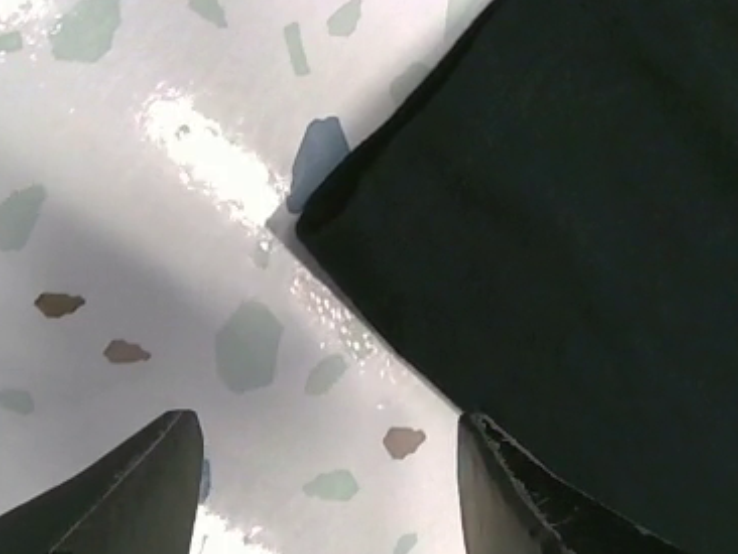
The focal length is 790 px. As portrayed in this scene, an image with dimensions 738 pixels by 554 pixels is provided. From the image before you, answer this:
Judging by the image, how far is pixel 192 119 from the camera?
6.19 inches

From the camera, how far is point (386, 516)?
19.1cm

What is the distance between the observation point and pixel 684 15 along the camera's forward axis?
19.9 centimetres

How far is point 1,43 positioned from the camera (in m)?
0.14

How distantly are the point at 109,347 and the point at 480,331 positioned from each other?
0.09 m

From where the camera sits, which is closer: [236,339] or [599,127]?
[236,339]

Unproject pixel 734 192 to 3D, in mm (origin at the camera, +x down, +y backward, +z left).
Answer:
(-23, -215, -101)

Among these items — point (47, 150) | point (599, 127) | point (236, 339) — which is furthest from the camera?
point (599, 127)

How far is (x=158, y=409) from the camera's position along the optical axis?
6.47 inches

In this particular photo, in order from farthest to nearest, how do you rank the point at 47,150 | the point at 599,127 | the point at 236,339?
1. the point at 599,127
2. the point at 236,339
3. the point at 47,150

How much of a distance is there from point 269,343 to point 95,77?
6.4cm

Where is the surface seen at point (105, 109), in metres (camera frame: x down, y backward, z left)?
(-0.032, -0.150, 0.050)

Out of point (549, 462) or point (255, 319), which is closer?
point (255, 319)

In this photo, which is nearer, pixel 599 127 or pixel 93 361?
pixel 93 361

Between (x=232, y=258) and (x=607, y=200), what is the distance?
0.10 meters

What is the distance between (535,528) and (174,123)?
0.11m

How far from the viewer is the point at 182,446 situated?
0.13 meters

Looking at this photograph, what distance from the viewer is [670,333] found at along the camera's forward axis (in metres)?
0.21

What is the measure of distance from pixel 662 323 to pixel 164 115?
140 mm

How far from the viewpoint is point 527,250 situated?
0.631 ft

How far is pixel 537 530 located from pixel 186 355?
9.6 centimetres

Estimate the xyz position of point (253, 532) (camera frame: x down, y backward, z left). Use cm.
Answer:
(5.9, -17.8, 2.7)

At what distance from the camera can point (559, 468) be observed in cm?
20.8
